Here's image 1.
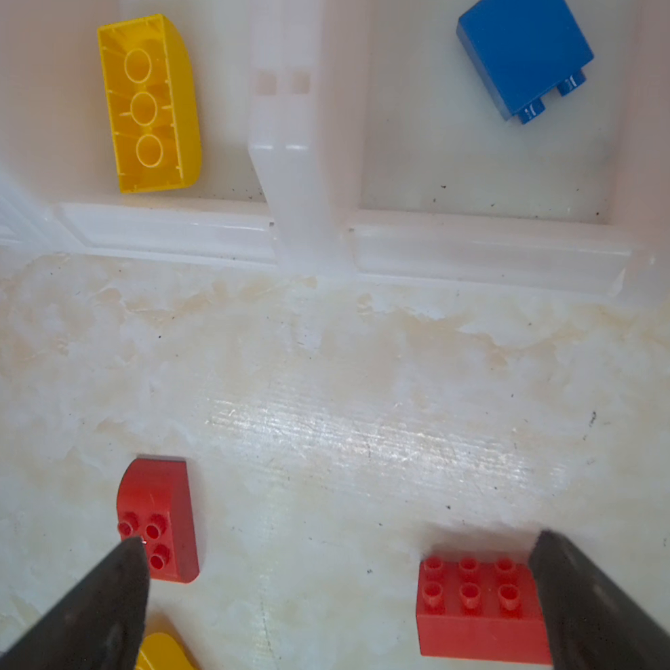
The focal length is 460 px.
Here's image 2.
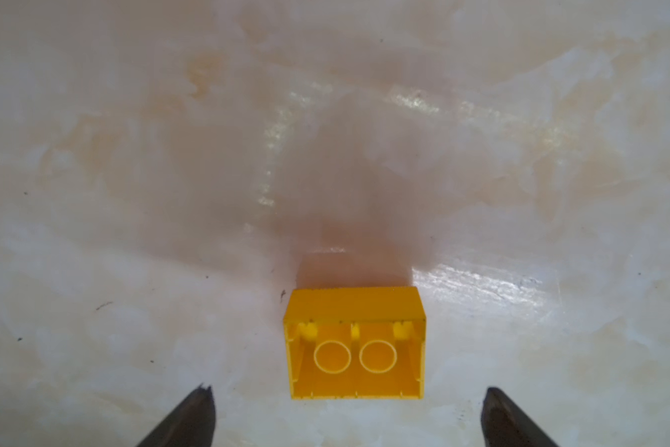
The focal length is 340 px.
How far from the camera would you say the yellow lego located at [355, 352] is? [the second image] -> 11.7 cm
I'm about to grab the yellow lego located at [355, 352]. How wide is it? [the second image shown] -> 4.7 cm
